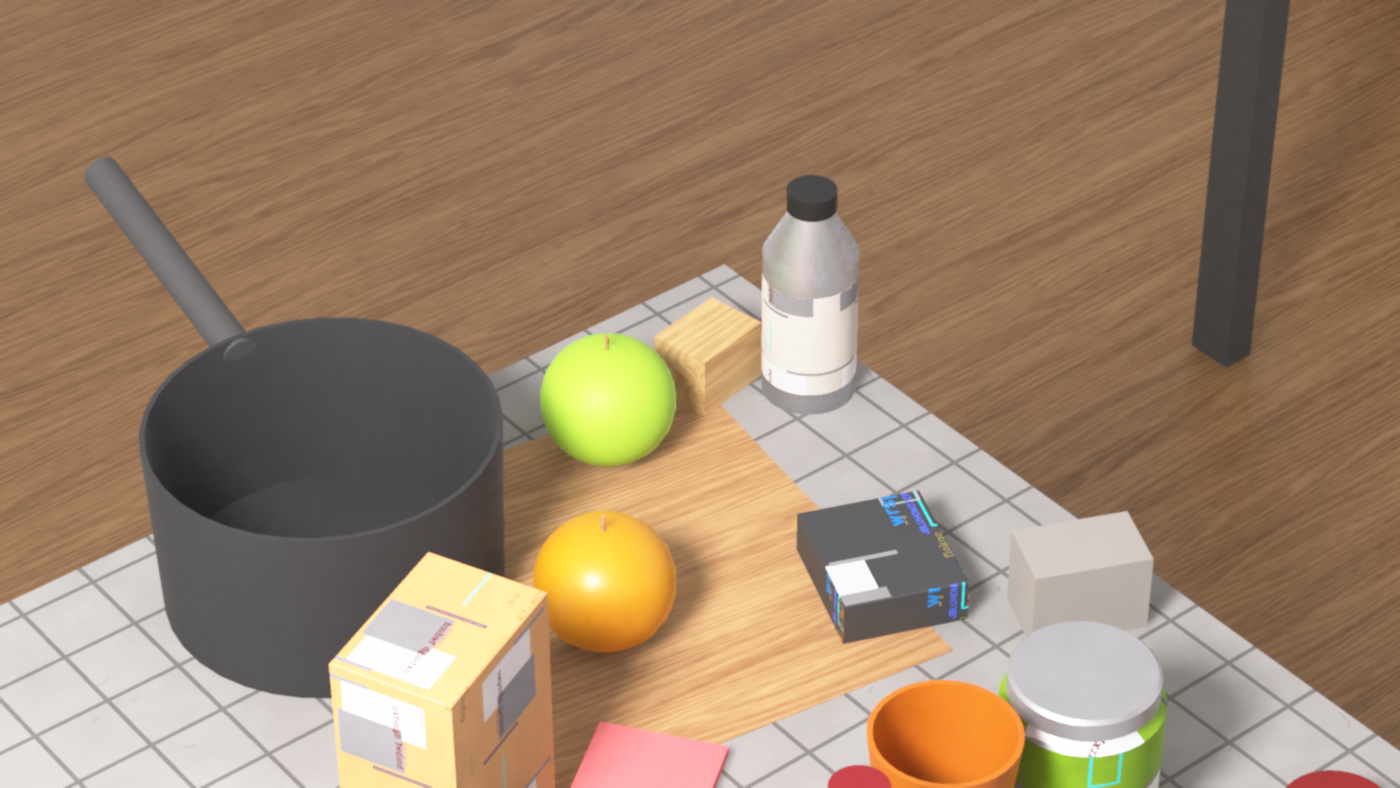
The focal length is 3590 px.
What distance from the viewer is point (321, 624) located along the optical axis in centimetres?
193.4

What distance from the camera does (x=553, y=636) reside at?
2.009 m

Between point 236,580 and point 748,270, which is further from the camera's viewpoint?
point 748,270

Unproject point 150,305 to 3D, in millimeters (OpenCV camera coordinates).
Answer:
(-545, -88, 3555)

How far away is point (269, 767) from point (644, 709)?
20.6cm

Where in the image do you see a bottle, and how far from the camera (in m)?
(810, 303), 2.117 m

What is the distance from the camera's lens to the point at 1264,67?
3.258 metres

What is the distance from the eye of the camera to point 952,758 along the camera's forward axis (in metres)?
1.849

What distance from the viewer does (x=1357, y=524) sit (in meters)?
3.281

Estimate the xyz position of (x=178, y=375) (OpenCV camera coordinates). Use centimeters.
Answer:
(-29.3, -1.0, 201.4)

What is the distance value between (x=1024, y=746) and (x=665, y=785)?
20.0 centimetres

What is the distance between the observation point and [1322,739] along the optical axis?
1.941 m

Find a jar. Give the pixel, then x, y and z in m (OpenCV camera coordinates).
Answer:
(1087, 707), at (0.196, 0.159, 1.818)

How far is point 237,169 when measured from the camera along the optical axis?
12.284 feet

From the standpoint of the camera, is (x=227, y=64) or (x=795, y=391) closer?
(x=795, y=391)

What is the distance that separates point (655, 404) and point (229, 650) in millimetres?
296

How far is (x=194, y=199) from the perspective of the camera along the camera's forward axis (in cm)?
370.1

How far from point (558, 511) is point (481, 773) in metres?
0.326

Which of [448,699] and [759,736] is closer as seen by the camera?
[448,699]
